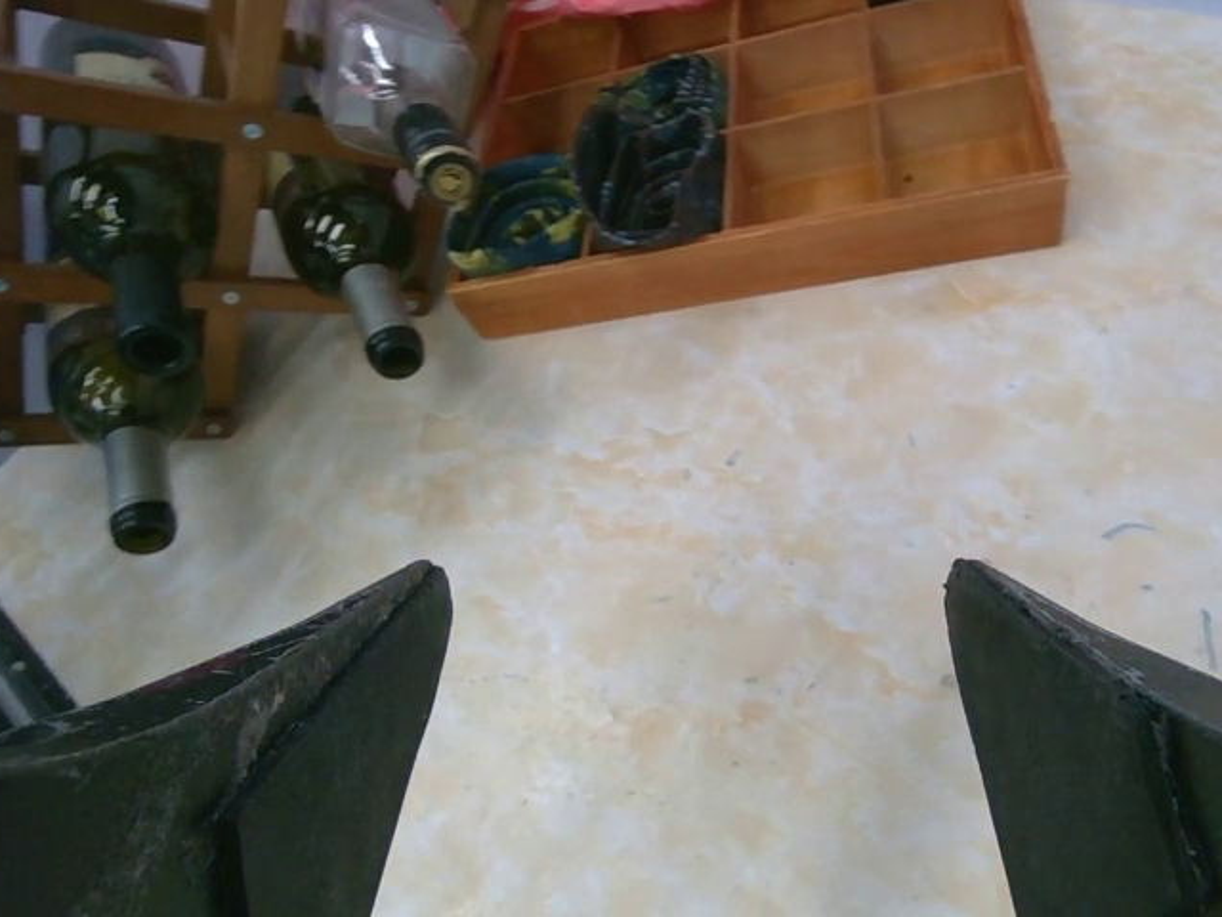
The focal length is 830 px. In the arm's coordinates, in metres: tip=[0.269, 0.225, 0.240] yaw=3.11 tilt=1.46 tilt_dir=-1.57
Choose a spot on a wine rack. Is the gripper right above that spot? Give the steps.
Wine rack: pixel (233, 119)
Where the gripper would land: (854, 814)
Offset right in the picture ≈ -0.266 m
Offset up in the picture ≈ 0.311 m
Picture right, in the arm's axes = (cos(yaw), sin(yaw)) = (cos(3.11), sin(3.11)) = (-1.000, 0.032)
Picture up, in the arm's axes = (-sin(yaw), cos(yaw)) = (-0.032, -1.000)
Move = offset right × picture right + offset up × picture up = -0.266 × (-1.000, 0.032) + 0.311 × (-0.032, -1.000) = (0.256, -0.320) m
New position = tip + move = (0.269, 0.225) + (0.256, -0.320) = (0.525, -0.095) m
Length of the move = √(0.256² + (-0.320)²) = 0.410 m
Lined up (within 0.02 m)? 0.410 ≥ 0.02, so no
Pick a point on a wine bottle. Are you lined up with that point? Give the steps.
Wine bottle: pixel (346, 230)
Where the gripper would land: (854, 814)
Offset right in the picture ≈ -0.240 m
Offset up in the picture ≈ 0.294 m
Picture right, in the arm's axes = (cos(yaw), sin(yaw)) = (cos(3.11), sin(3.11)) = (-1.000, 0.032)
Picture up, in the arm's axes = (-sin(yaw), cos(yaw)) = (-0.032, -1.000)
Move = offset right × picture right + offset up × picture up = -0.240 × (-1.000, 0.032) + 0.294 × (-0.032, -1.000) = (0.231, -0.302) m
New position = tip + move = (0.269, 0.225) + (0.231, -0.302) = (0.500, -0.077) m
Length of the move = √(0.231² + (-0.302)²) = 0.380 m
Lined up (within 0.02 m)? 0.380 ≥ 0.02, so no
